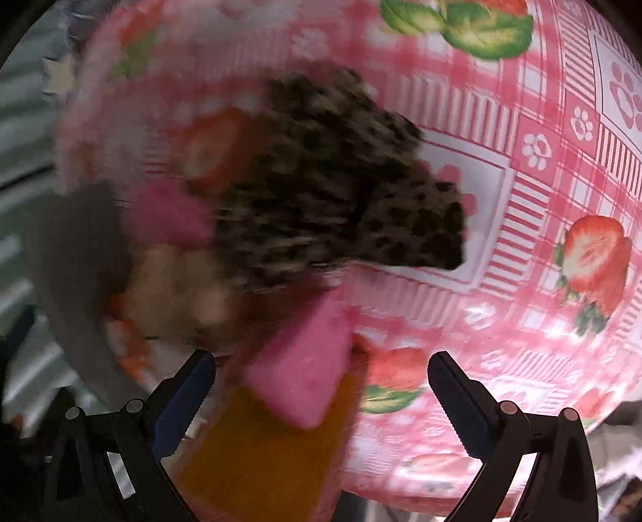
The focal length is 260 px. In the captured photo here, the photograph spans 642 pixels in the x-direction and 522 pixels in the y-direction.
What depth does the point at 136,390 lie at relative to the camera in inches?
9.02

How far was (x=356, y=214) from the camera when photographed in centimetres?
10.5

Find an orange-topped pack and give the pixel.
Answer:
(255, 464)

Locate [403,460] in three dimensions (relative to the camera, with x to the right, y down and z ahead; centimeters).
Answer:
(8.7, 20.4, 19.5)

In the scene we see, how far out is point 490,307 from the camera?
0.131m

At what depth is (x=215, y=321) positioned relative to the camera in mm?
129

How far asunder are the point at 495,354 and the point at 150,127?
12.78 inches

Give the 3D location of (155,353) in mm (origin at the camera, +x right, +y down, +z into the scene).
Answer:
(-120, 64, 148)

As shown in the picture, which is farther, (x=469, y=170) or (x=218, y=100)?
(x=218, y=100)

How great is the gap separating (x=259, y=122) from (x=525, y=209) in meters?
0.166

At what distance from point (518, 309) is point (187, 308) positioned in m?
0.198

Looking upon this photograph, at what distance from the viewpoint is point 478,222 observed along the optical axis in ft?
0.396

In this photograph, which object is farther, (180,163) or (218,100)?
(180,163)

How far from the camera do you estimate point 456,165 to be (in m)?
0.116

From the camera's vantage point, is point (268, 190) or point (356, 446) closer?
point (268, 190)

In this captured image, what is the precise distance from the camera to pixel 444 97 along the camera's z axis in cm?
10.5

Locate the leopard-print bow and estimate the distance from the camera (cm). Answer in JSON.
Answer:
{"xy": [338, 190], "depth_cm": 10.4}

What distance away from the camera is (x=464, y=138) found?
110 mm

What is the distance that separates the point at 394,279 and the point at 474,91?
122 millimetres
